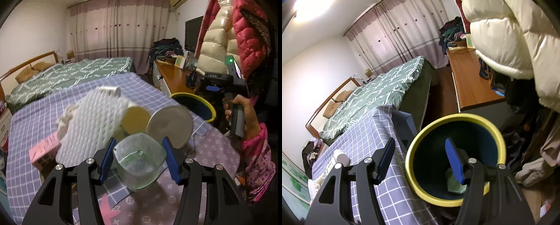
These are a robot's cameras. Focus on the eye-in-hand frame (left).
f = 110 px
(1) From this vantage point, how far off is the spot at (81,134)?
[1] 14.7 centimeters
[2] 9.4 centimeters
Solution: [1]
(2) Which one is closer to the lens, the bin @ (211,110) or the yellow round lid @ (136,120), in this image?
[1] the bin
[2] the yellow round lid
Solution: [2]
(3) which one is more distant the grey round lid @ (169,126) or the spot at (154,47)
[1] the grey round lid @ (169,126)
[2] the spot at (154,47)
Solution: [2]
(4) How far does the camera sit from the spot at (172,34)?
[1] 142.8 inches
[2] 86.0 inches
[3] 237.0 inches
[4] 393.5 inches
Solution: [2]
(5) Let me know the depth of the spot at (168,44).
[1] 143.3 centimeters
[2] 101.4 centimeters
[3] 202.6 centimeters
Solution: [3]
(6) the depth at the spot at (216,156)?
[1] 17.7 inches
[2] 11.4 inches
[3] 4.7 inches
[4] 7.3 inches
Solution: [4]
